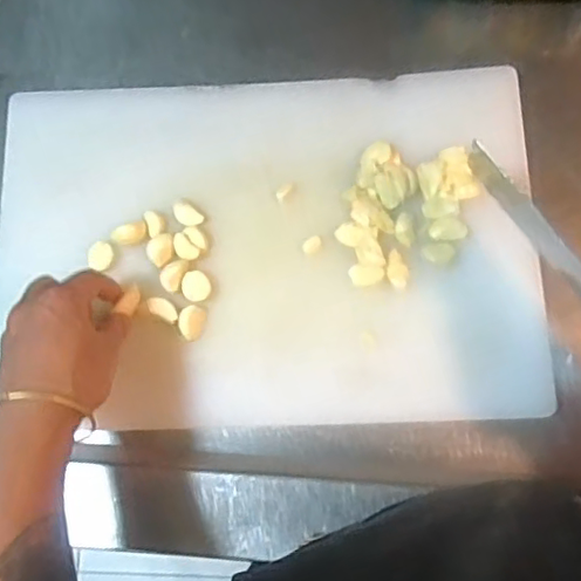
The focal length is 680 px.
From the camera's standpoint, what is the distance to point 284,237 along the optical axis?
1.894 feet

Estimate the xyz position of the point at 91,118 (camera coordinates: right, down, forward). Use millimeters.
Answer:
(-181, -157, 627)

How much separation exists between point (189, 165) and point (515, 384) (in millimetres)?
330

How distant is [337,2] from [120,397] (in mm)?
417

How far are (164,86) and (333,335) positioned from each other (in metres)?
0.282

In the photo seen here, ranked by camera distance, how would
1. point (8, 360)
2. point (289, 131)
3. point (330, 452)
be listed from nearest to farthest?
point (8, 360)
point (330, 452)
point (289, 131)

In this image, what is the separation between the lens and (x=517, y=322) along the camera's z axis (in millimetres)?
540

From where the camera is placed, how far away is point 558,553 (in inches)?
11.10

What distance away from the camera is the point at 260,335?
22.00 inches

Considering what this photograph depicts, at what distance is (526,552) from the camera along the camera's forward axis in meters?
0.285

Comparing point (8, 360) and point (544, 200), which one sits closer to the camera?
point (8, 360)

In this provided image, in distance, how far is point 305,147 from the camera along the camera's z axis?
1.950ft

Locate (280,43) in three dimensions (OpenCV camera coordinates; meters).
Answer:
(-0.009, -0.231, 0.643)

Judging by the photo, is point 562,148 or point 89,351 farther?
point 562,148

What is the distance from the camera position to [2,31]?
0.651 metres

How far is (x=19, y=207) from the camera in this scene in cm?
60.5

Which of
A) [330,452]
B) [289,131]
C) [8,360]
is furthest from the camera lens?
[289,131]

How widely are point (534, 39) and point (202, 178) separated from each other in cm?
33.1

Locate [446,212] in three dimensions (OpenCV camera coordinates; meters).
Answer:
(0.130, -0.065, 0.568)

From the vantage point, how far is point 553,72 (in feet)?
2.042

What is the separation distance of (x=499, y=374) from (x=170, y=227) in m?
0.294

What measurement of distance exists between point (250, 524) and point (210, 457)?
0.062 m

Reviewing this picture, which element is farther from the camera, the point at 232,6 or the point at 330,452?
the point at 232,6
